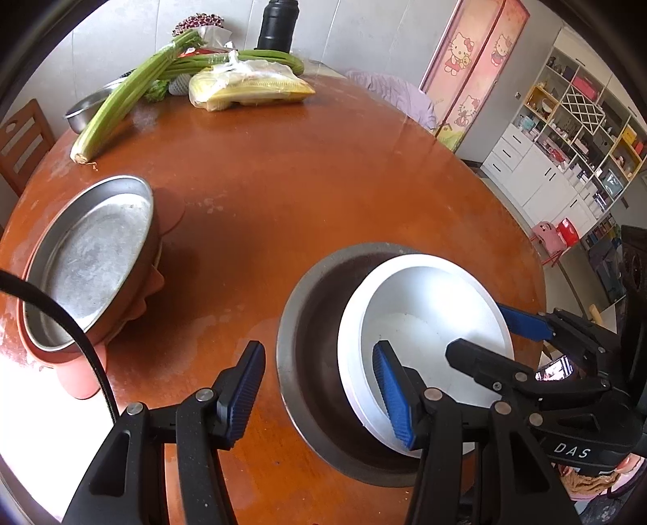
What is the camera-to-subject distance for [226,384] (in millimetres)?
84

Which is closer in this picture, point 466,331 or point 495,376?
point 495,376

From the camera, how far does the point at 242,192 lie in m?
0.22

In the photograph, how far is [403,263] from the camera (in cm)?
12.7

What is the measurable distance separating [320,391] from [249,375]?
3.5 cm

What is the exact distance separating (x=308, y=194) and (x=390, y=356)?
18.4 cm

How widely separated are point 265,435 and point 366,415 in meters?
0.07

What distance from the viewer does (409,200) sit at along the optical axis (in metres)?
0.27

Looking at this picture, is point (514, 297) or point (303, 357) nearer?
point (303, 357)

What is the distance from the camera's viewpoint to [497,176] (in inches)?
87.89

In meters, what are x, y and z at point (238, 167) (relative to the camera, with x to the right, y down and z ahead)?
(-0.089, -0.124, 0.237)

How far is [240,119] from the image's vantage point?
0.984 ft

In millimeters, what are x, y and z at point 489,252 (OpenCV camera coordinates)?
(214, -38, 263)

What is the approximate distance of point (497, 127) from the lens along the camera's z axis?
5.852 ft

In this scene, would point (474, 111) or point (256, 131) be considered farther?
point (474, 111)

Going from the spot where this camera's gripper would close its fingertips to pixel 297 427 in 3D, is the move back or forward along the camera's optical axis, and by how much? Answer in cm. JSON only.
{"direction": "back", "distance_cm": 3.8}

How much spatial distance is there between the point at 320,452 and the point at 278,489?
5.8 centimetres

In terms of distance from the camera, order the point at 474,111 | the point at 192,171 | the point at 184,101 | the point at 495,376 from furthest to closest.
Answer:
1. the point at 474,111
2. the point at 184,101
3. the point at 192,171
4. the point at 495,376

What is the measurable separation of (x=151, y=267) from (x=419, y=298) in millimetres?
163

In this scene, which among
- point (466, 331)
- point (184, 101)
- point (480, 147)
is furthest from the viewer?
point (480, 147)

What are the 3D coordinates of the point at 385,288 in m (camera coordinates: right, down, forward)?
(0.034, 0.003, 0.127)

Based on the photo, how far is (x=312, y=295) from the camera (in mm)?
129

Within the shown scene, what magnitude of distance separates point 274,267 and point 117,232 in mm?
125

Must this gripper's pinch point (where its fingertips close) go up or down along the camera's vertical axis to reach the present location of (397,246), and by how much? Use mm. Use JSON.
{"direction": "up", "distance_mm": 58}

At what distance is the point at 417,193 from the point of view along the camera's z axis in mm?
284

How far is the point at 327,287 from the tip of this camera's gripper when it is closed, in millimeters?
33

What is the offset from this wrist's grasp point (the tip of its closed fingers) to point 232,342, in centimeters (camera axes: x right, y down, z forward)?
(-5.6, 0.4, 1.7)
